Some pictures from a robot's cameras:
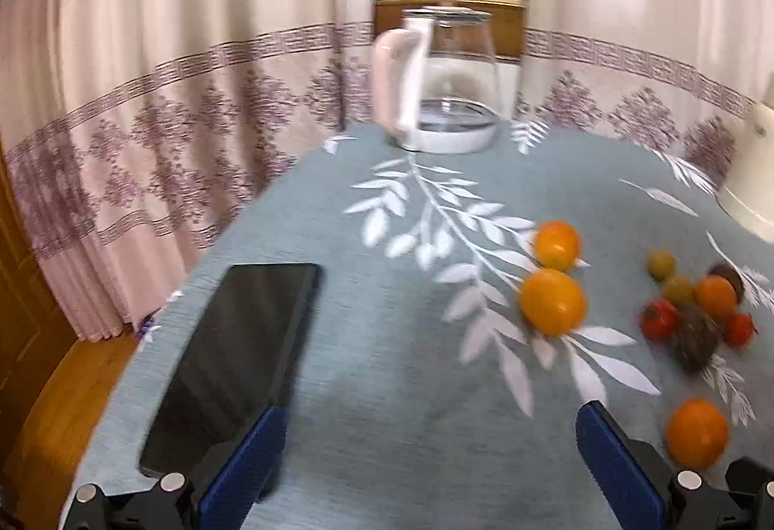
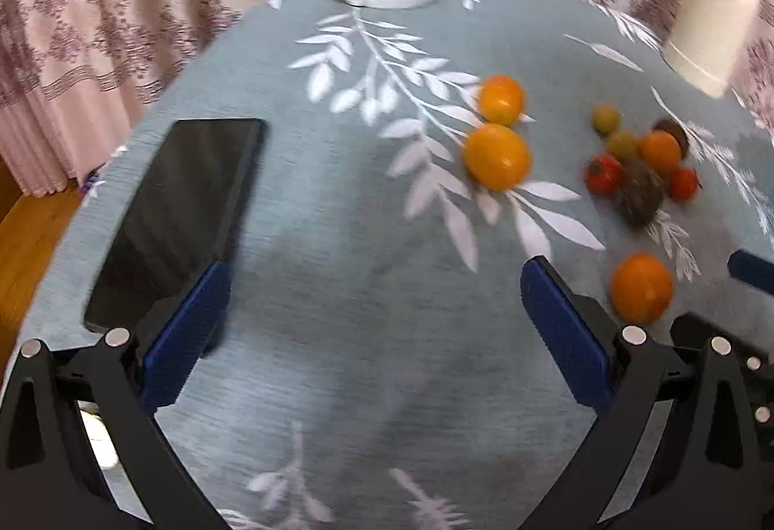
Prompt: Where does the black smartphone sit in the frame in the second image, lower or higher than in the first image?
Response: Higher

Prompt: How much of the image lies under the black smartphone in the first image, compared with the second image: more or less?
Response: Less

